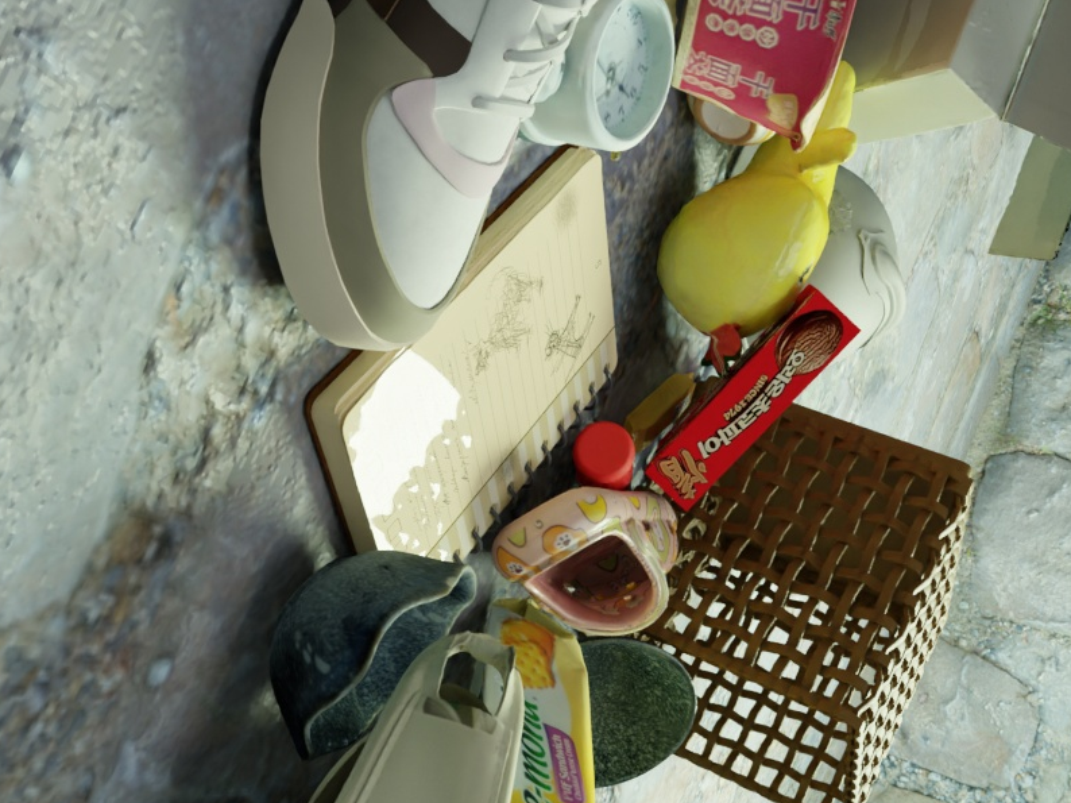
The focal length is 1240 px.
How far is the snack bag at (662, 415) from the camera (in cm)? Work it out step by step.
Edges: (694, 374), (631, 437)
Physical size parallel to the image plane: about 6.3 cm
Size in pixels = sqrt((694 - 631)^2 + (437 - 374)^2) = 89 px
Depth = focal length * physical size / size in pixels = 1240 * 6.3 / 89 = 87.8 cm
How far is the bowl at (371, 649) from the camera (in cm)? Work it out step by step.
Edges: (465, 563), (303, 759)
Physical size parallel to the image plane: about 11.4 cm
Size in pixels = sqrt((465 - 303)^2 + (759 - 563)^2) = 254 px
Depth = focal length * physical size / size in pixels = 1240 * 11.4 / 254 = 55.7 cm
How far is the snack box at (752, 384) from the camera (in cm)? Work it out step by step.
Edges: (836, 307), (660, 489)
Physical size parallel to the image plane: about 16.7 cm
Size in pixels = sqrt((836 - 660)^2 + (489 - 307)^2) = 253 px
Depth = focal length * physical size / size in pixels = 1240 * 16.7 / 253 = 81.8 cm
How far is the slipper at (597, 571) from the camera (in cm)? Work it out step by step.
Edges: (491, 553), (678, 553)
Physical size parallel to the image plane: about 11.3 cm
Size in pixels = 678 - 491 = 187 px
Depth = focal length * physical size / size in pixels = 1240 * 11.3 / 187 = 74.9 cm
